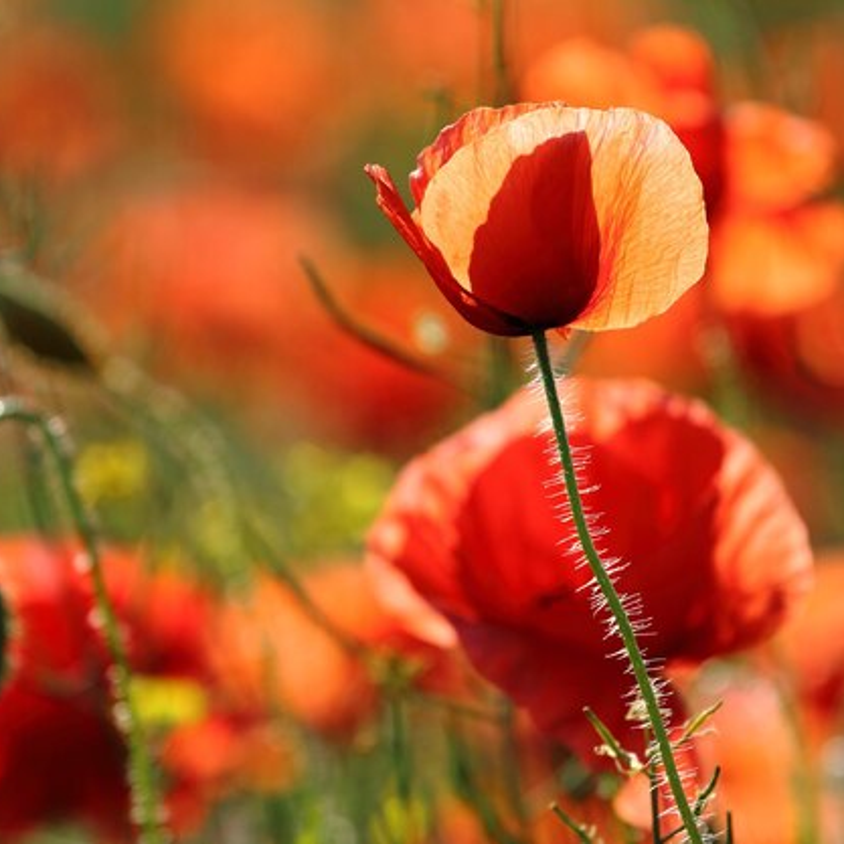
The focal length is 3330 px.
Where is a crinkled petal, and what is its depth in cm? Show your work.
Position in the image: (436, 260)
Opposite edges: (365, 169), (500, 334)
Span in pixels = sqrt((500 - 365)^2 + (334 - 169)^2) = 213 px
Physical span: about 2.6 cm
Depth = focal length * physical span / span in pixels = 3330 * 2.6 / 213 = 40.6 cm
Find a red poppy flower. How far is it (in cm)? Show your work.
Position in the image: (644, 519)
Opposite edges: (373, 567), (802, 527)
Span in pixels = sqrt((802 - 373)^2 + (567 - 527)^2) = 431 px
Physical span: about 6.0 cm
Depth = focal length * physical span / span in pixels = 3330 * 6.0 / 431 = 46.4 cm
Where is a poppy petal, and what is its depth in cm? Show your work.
Position in the image: (620, 201)
Opposite edges: (436, 177), (705, 235)
Span in pixels = sqrt((705 - 436)^2 + (235 - 177)^2) = 275 px
Physical span: about 3.3 cm
Depth = focal length * physical span / span in pixels = 3330 * 3.3 / 275 = 40.0 cm
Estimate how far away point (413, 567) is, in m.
0.465
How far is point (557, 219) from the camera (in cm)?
40.4
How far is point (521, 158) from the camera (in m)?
0.400
